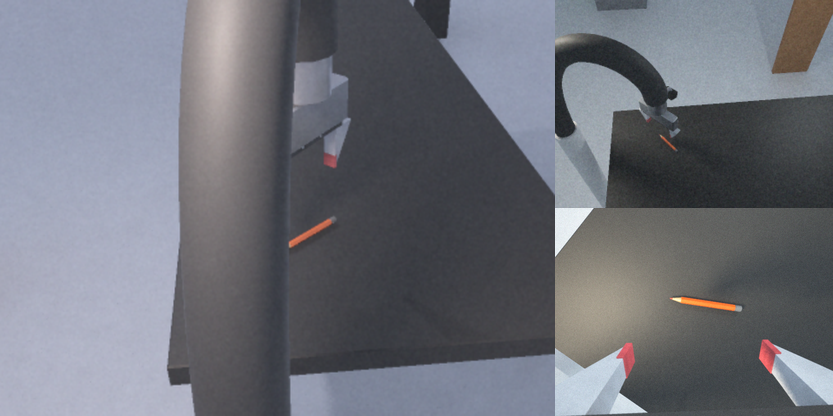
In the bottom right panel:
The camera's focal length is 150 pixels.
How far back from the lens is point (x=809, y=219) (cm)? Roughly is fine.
18 centimeters
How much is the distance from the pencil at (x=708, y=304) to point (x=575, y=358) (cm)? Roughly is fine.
21 centimeters
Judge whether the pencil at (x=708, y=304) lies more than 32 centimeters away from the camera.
No
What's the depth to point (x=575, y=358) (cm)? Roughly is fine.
22 centimeters
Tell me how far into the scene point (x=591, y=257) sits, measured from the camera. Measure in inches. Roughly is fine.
7 inches
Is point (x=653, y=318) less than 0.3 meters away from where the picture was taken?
Yes
